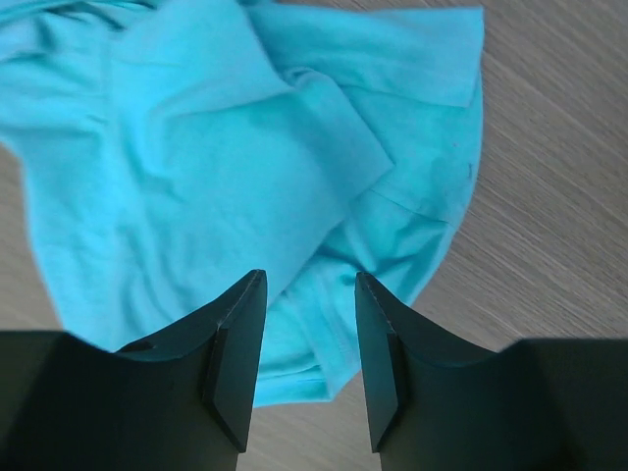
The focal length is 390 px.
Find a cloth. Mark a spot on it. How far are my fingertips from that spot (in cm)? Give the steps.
Where the fingertips would meet: pixel (308, 281), depth ~ 14.9 cm
Cloth: pixel (217, 167), depth ~ 21.5 cm
Forward = object depth - fingertip depth = 21.5 - 14.9 = 6.6 cm
Right of the fingertips ~ -5.2 cm
Down from the fingertips ~ -5.6 cm
Distance = sqrt(forward**2 + right**2 + down**2) = sqrt(6.6**2 + (-5.2)**2 + (-5.6)**2) = 10.1 cm
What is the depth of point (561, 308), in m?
0.26
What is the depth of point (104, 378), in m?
0.04
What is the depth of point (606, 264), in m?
0.25
